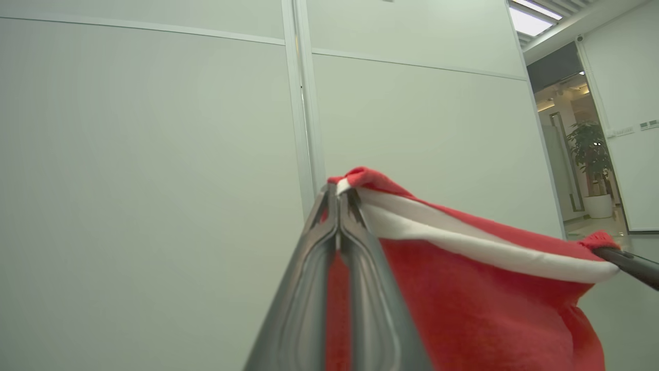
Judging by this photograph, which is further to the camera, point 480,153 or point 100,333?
point 480,153

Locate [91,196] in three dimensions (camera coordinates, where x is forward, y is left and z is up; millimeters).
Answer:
(464, 457, -38)

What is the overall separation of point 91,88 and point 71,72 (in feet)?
0.165

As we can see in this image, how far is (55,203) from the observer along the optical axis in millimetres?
441

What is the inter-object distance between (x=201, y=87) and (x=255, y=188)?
10.41 inches

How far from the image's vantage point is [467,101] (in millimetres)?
890

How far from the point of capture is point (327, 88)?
0.704 m

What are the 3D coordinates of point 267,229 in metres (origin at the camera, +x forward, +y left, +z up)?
(0.570, 0.140, -0.120)

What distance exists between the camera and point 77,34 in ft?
1.633

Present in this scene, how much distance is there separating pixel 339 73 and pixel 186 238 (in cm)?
57.7

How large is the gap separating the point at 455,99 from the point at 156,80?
88.2cm

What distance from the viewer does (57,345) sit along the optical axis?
405 mm

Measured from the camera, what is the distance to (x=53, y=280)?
1.382 feet

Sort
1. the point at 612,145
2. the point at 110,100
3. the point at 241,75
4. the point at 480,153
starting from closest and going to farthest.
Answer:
the point at 110,100 < the point at 241,75 < the point at 480,153 < the point at 612,145

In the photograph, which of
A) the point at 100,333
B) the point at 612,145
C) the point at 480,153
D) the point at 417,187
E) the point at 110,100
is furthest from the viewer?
the point at 612,145

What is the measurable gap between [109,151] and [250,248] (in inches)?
13.52

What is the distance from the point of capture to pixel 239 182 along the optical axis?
0.567m

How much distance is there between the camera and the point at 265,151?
0.602 m

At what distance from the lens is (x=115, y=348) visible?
43.5cm

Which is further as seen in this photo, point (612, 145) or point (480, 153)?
point (612, 145)

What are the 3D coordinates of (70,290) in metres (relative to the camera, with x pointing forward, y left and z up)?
(0.427, 0.470, -0.208)

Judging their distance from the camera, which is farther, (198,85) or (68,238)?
(198,85)

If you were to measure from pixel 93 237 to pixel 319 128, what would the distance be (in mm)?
530
